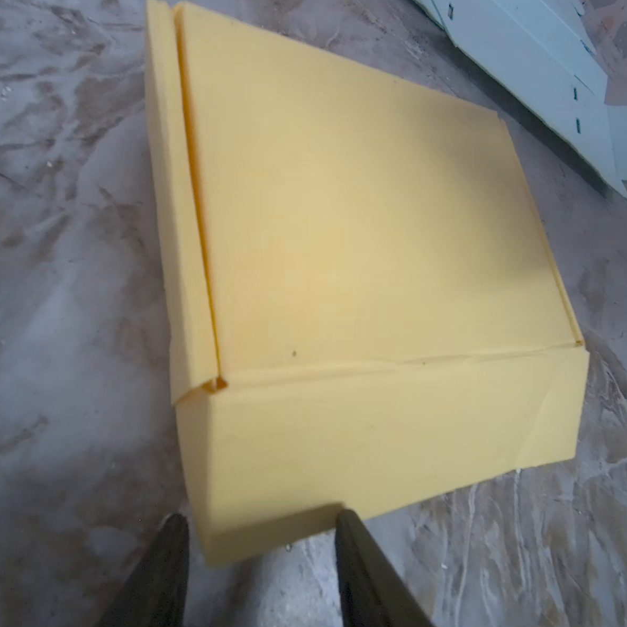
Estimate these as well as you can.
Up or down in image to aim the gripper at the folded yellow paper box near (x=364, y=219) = up
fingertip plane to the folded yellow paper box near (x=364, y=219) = 50mm
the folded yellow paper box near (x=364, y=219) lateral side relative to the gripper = right
